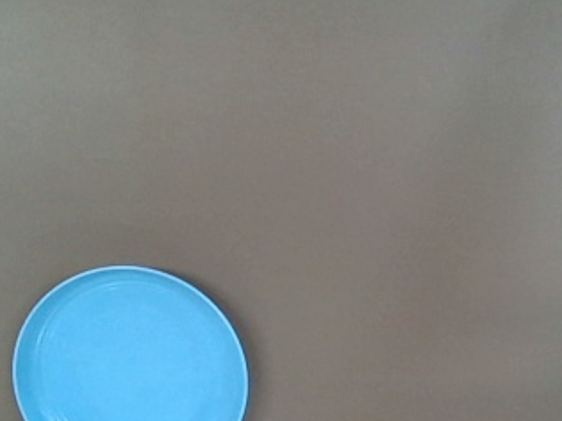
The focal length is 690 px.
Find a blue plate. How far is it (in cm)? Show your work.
Location: (129, 366)
Endpoints: (13, 377), (247, 377)
Size in pixels = 247 - 13 = 234 px
True size ≈ 19.8 cm
Depth = focal length * true size / size in pixels = 690 * 19.8 / 234 = 58.4 cm
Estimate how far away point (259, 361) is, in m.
0.603
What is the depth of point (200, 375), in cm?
59.9
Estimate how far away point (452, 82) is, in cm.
55.3
